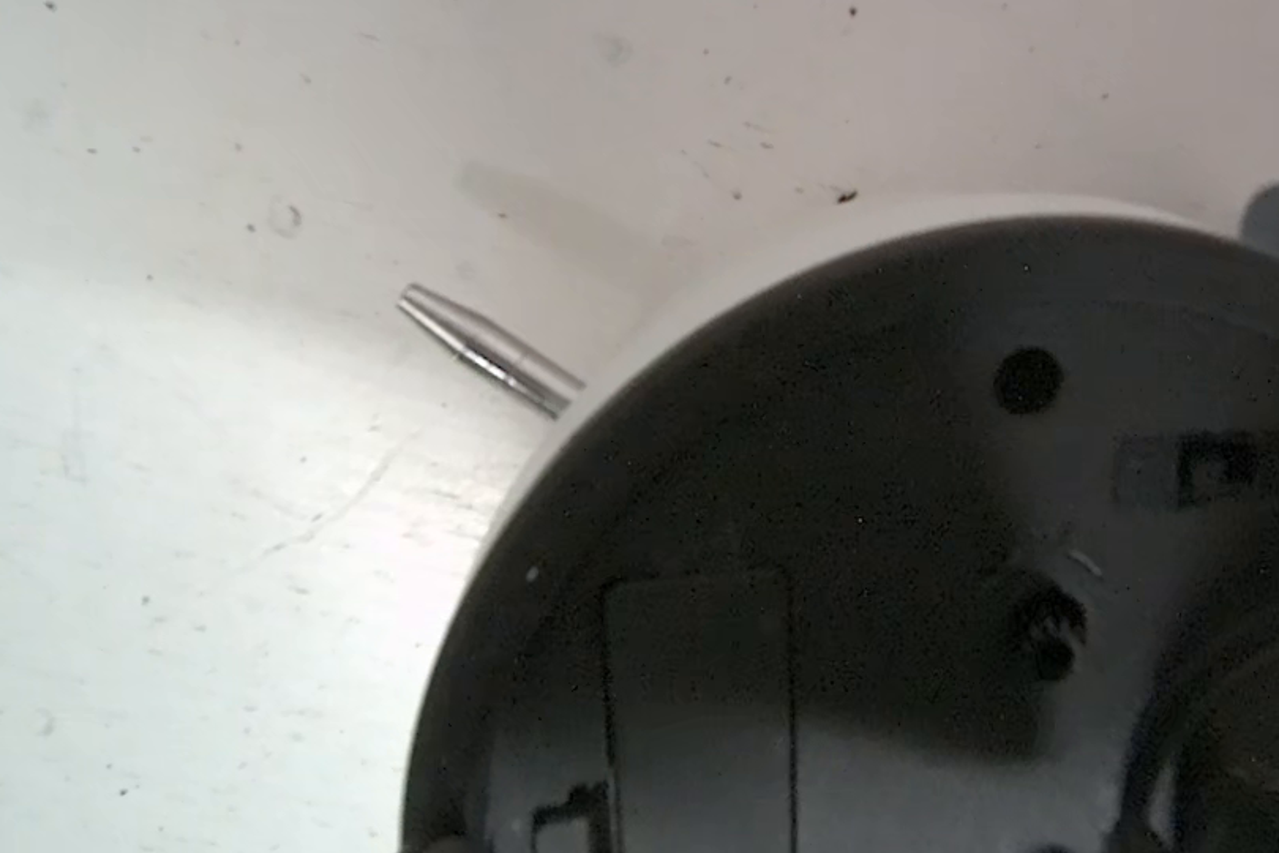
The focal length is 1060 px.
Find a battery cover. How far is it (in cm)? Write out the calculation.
Location: (703, 819)
Opposite edges: (613, 839), (795, 832)
Apparent size = √((795 - 613)² + (839 - 832)²) = 182 px
Physical size ≈ 1.7 cm
Depth = focal length · physical size / apparent size = 1060 · 1.7 / 182 = 9.9 cm
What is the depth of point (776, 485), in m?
0.09
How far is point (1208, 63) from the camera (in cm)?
13.4
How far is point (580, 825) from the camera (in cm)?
9.7
